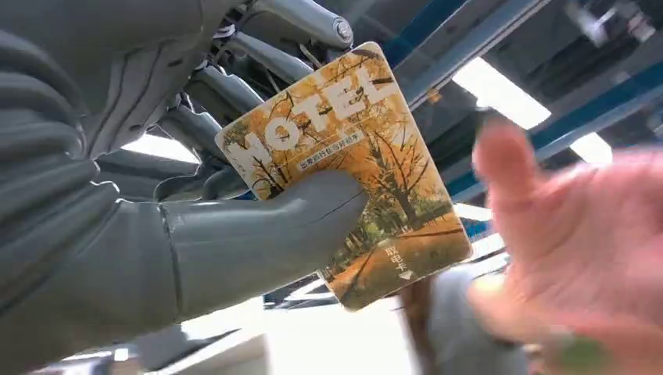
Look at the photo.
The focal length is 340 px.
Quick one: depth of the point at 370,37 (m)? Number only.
1.6
